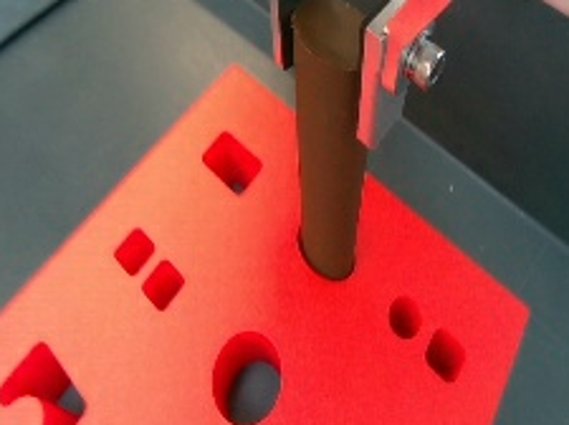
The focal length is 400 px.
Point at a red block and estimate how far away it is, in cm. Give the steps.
Position in the image: (190, 274)
Endpoints: (36, 278), (489, 278)
Size in the image = 489 − 36 = 453 px
Physical size ≈ 25.8 cm
Depth = focal length × physical size / size in the image = 400 × 25.8 / 453 = 22.8 cm
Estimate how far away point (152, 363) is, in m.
0.202
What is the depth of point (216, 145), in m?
0.265
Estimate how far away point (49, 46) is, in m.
0.359
